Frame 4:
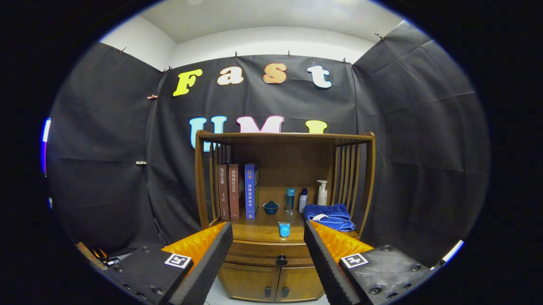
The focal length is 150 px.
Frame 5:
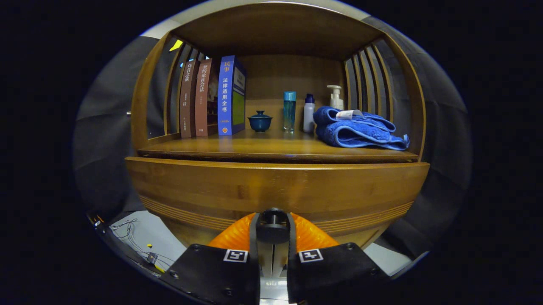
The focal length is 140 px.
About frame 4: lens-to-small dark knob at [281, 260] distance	15.5 inches
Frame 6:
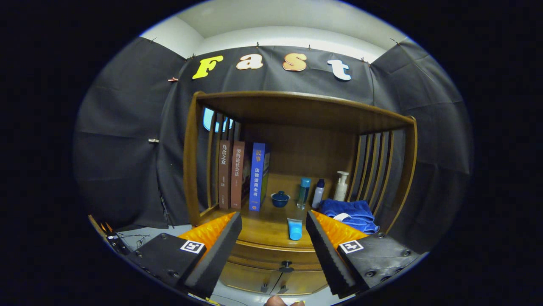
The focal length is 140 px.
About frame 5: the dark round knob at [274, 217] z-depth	5.6 inches
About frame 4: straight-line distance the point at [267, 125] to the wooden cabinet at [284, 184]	21.0 inches
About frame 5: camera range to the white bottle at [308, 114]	16.7 inches
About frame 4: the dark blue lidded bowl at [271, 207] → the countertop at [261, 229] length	6.8 inches
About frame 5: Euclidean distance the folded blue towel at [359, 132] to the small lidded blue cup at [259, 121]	11.3 inches
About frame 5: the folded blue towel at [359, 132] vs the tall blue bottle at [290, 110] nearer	the folded blue towel
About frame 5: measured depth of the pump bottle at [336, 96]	15.3 inches
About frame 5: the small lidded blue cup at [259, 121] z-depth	16.0 inches
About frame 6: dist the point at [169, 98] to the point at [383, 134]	63.3 inches
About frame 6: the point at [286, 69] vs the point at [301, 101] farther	the point at [286, 69]
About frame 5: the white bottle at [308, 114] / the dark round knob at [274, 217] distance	15.2 inches
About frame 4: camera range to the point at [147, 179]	40.4 inches
